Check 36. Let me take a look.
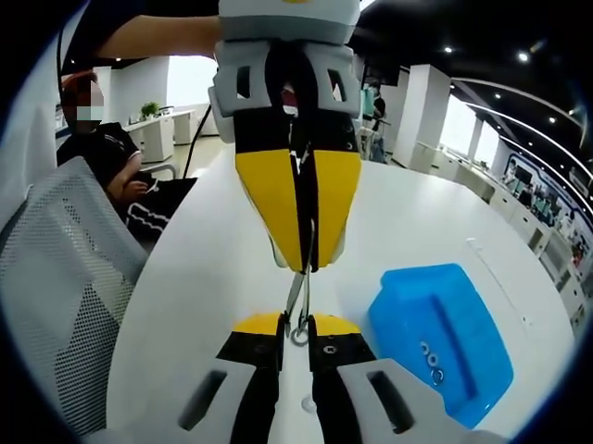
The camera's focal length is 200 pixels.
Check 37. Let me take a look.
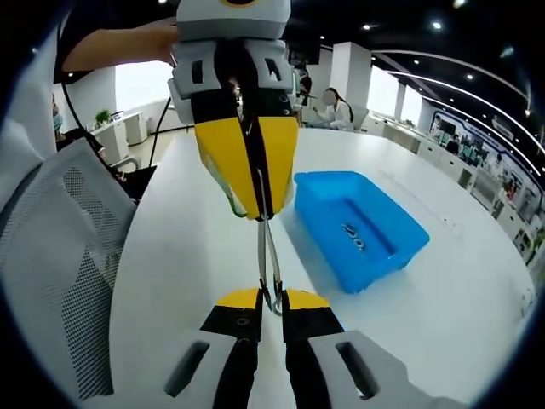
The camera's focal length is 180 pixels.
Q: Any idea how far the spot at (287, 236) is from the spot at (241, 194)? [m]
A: 0.156 m.
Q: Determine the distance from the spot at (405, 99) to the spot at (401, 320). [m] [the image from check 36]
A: 5.052 m.
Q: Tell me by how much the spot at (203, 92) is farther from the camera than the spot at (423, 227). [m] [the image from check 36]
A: 2.820 m.
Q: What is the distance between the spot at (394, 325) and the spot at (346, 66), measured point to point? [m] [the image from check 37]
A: 4.570 m.
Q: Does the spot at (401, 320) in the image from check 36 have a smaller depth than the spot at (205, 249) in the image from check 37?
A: Yes.
